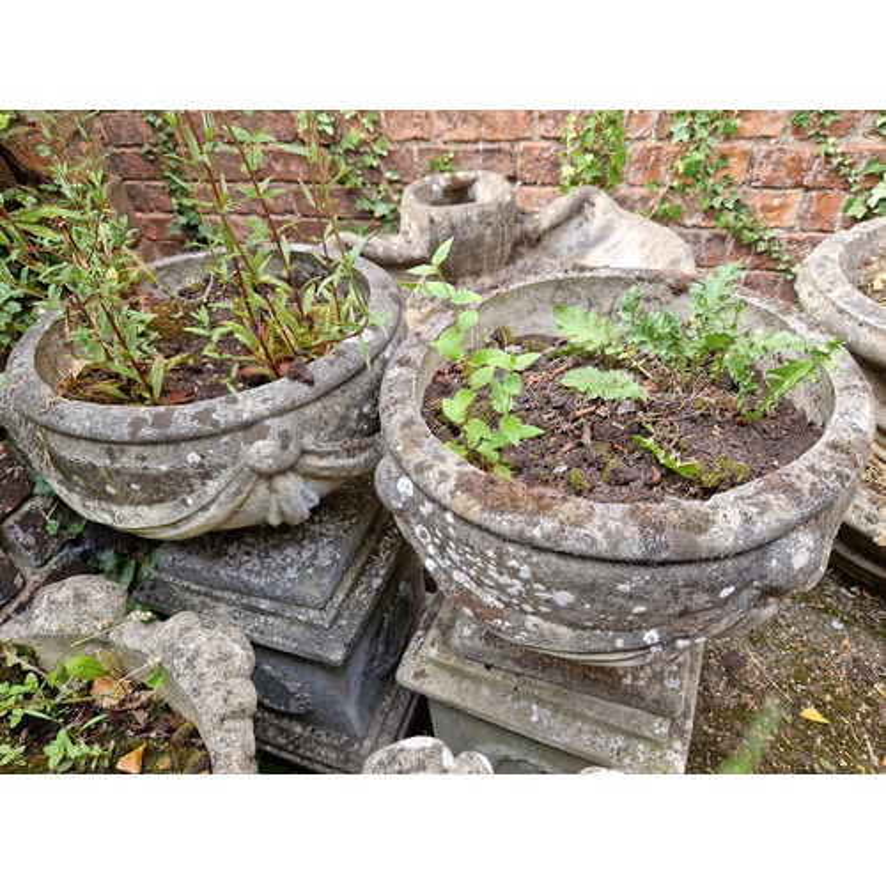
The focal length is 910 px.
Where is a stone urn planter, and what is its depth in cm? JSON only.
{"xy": [617, 546], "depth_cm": 90.1}
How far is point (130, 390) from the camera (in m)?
1.230
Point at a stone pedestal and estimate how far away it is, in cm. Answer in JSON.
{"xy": [550, 700], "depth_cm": 118.7}
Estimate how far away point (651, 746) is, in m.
1.159
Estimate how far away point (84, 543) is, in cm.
148.2
